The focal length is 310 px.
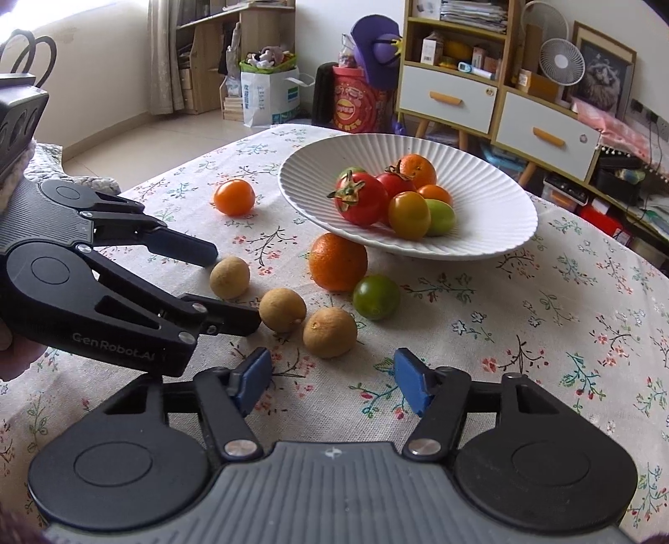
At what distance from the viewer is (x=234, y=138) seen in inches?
54.15

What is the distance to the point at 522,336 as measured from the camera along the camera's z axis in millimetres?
173

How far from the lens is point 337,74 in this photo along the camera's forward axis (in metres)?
1.13

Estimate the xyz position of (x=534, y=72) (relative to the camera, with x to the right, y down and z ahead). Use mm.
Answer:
(724, -759, 736)

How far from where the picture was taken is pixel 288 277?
0.21 m

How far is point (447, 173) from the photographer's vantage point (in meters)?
0.28

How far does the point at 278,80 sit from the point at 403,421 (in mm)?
1588

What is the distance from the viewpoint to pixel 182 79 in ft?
5.32

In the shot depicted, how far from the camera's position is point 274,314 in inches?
6.42

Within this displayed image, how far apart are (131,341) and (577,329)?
0.872 feet

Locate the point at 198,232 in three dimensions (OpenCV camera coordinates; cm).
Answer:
(-11.3, -4.4, 24.4)

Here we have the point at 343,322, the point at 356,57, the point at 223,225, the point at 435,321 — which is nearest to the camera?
the point at 343,322

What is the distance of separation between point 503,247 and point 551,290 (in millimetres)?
85

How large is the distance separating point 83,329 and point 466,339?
0.19 meters

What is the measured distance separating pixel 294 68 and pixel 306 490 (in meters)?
1.73

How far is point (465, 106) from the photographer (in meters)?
0.90

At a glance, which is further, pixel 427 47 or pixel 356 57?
pixel 356 57

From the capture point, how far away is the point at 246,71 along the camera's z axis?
126.2 centimetres

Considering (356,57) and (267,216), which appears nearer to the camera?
(267,216)

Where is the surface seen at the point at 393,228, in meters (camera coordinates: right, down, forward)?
(0.040, -0.037, 0.198)

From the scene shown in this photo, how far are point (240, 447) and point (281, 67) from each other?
164.6 cm

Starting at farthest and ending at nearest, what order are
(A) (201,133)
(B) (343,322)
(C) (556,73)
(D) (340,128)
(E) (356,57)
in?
(A) (201,133) → (D) (340,128) → (E) (356,57) → (C) (556,73) → (B) (343,322)

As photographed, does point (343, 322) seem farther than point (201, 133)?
No
